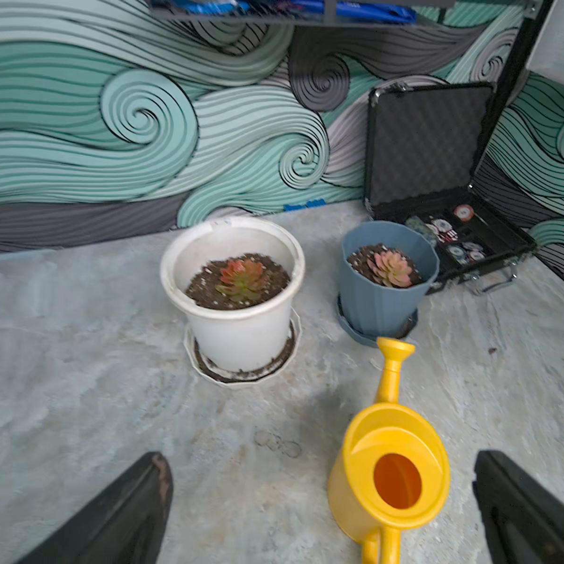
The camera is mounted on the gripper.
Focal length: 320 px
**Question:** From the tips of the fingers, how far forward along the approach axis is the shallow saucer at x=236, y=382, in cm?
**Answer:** 26.5 cm in the pointing direction.

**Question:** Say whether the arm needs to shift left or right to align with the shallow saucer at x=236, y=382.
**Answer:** My answer: left.

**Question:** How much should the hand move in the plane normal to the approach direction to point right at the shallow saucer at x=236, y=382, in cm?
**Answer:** Move 11.7 cm left and 21.2 cm down.

